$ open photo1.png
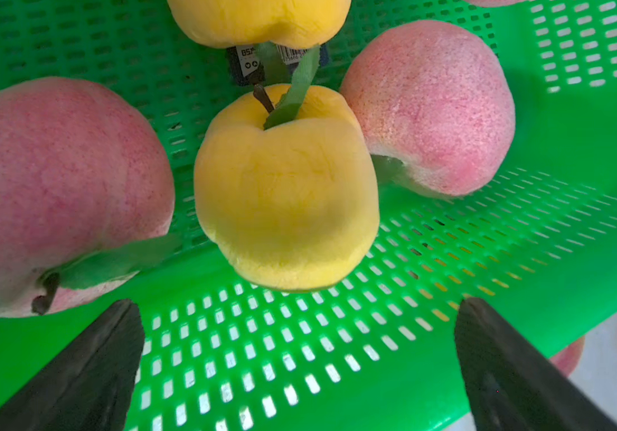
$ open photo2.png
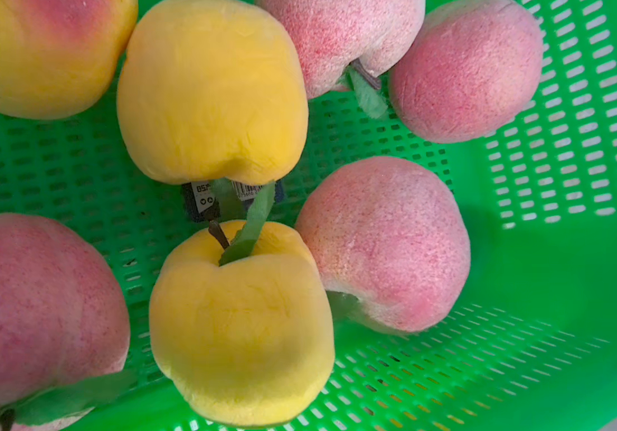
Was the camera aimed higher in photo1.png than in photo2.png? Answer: No
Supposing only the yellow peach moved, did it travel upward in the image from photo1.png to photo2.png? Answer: No
